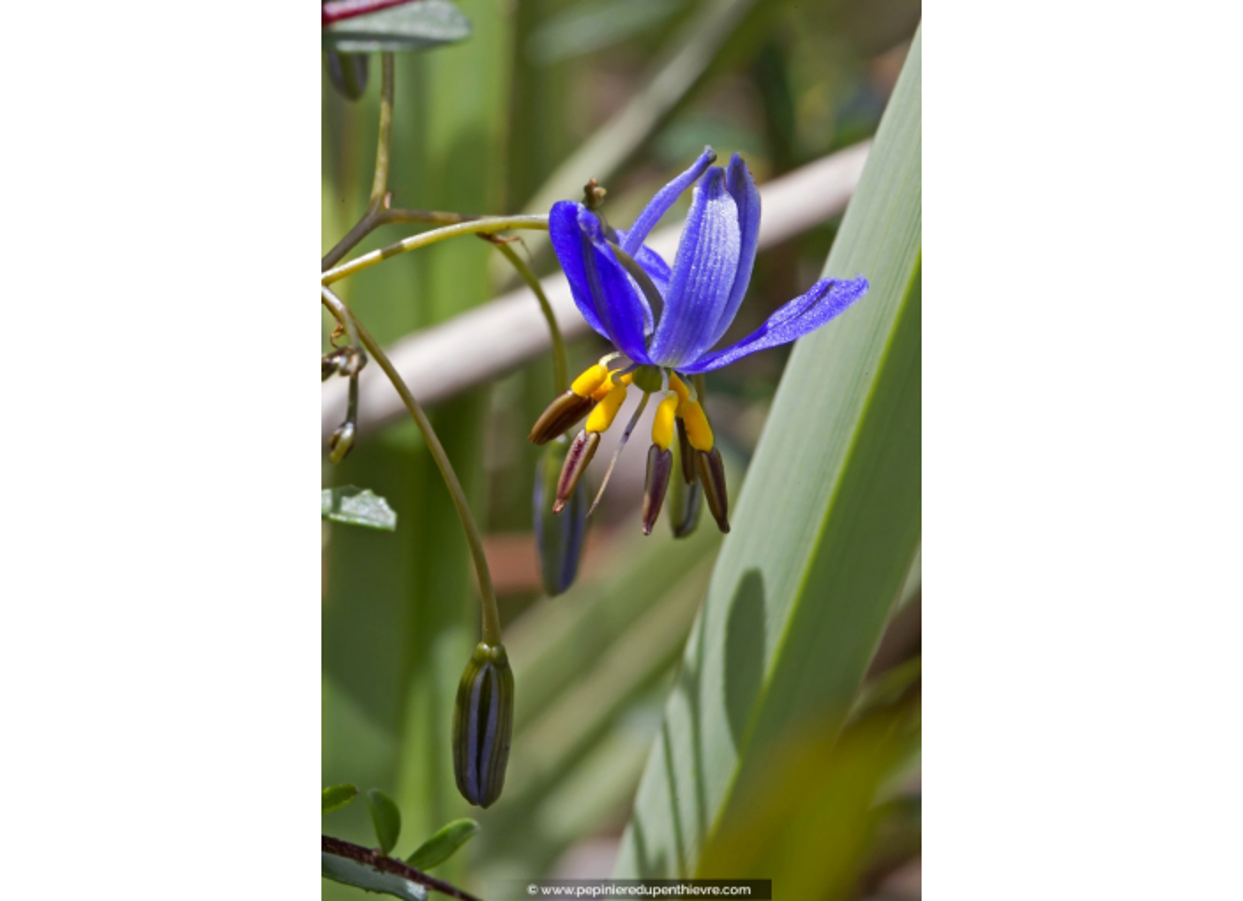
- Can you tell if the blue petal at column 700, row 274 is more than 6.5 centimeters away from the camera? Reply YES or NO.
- YES
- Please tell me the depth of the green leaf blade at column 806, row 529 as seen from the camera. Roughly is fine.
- 10 centimeters
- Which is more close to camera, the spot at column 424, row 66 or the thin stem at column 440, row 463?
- The thin stem at column 440, row 463
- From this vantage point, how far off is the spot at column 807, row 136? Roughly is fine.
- 14 centimeters
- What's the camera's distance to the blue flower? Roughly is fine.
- 9 centimeters
